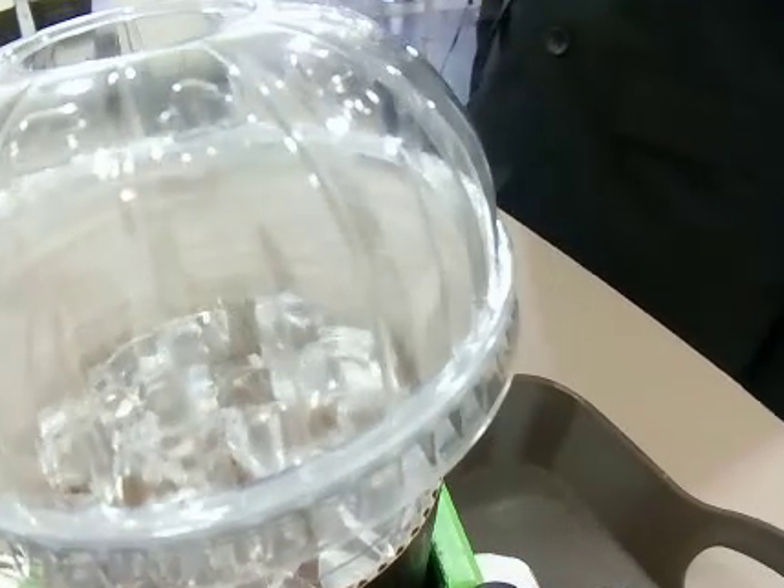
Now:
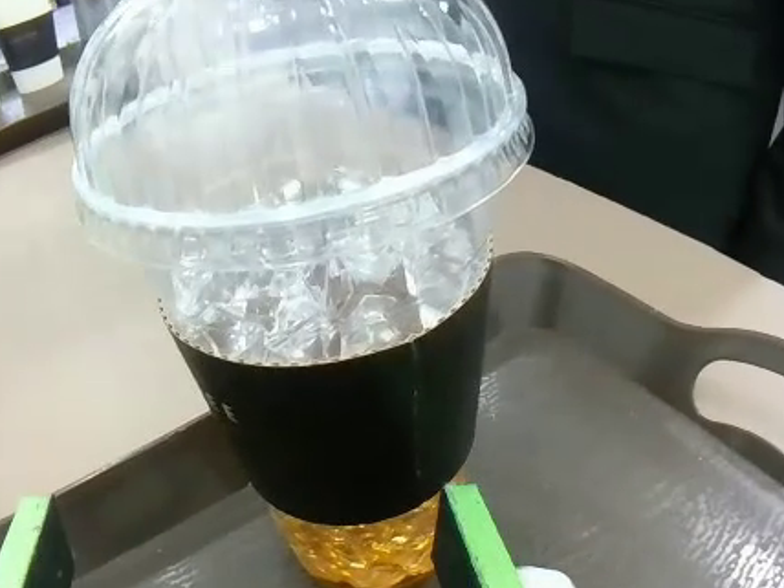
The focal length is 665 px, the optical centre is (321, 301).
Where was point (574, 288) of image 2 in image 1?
[581, 428]
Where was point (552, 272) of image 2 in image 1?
[560, 403]
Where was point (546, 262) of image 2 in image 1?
[555, 393]
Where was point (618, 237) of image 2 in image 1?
[641, 358]
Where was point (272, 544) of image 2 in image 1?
out of view
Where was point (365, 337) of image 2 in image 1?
out of view
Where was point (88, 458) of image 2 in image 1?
hidden
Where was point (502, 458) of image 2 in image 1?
out of view
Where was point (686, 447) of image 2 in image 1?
out of view
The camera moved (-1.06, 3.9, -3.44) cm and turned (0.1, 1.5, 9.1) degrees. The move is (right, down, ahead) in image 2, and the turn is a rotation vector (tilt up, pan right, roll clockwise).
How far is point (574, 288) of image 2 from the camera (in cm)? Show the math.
In image 1: (581, 428)
Lens distortion: too large to triangulate
Estimated depth ≈ 27.5 cm
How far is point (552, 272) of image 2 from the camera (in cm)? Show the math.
In image 1: (560, 403)
Lens distortion: too large to triangulate
Estimated depth ≈ 28.1 cm
